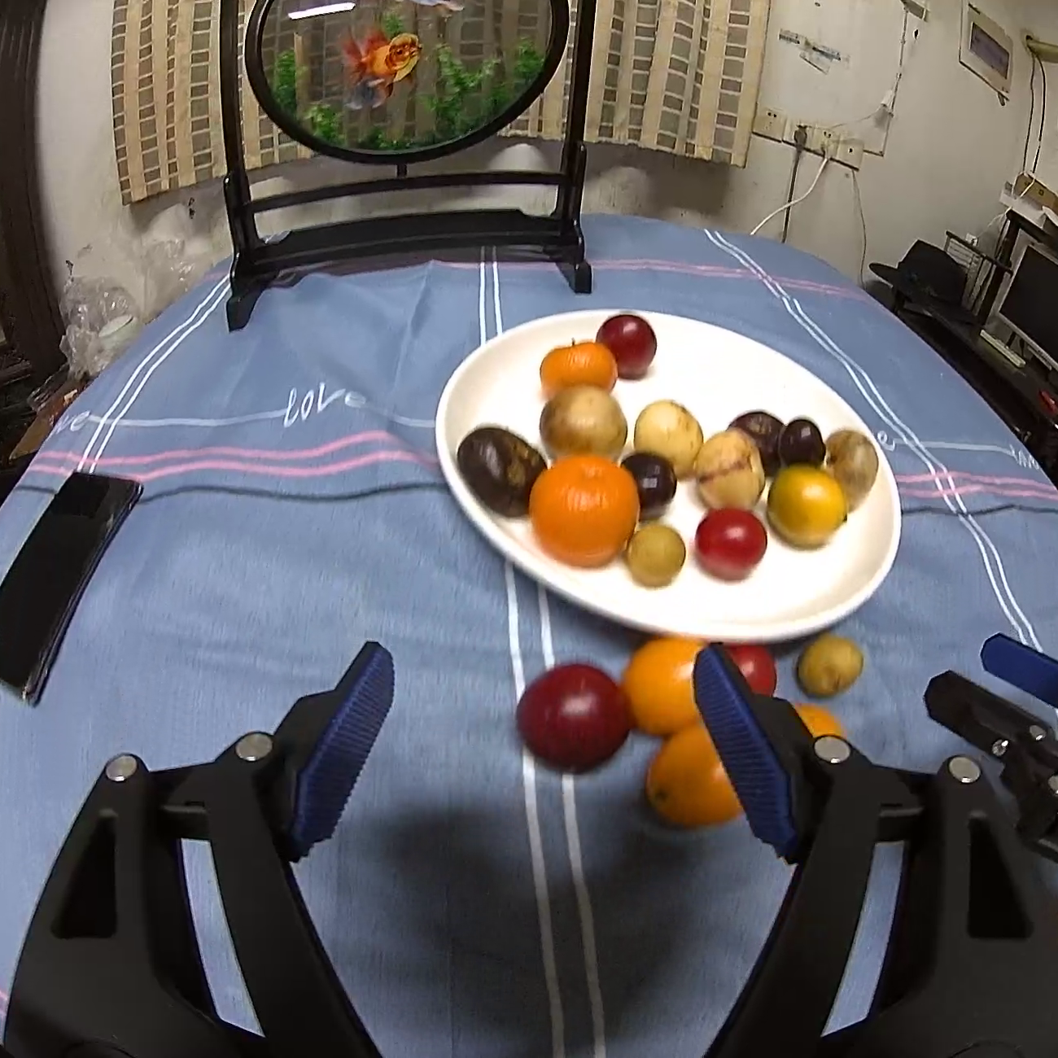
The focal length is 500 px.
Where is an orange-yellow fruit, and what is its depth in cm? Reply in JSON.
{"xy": [688, 788], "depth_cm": 13.3}
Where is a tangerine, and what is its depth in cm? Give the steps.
Location: (583, 504)
Edges: (583, 455), (583, 566)
Apparent span = 566 − 455 = 111 px
Physical span ≈ 4.6 cm
Distance from the camera = focal length × physical span / apparent span = 500 × 4.6 / 111 = 20.7 cm
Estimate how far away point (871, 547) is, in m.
0.212
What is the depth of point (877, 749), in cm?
16.2
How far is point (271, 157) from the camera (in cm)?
76.9
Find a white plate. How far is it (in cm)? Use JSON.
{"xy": [719, 373], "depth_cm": 32.8}
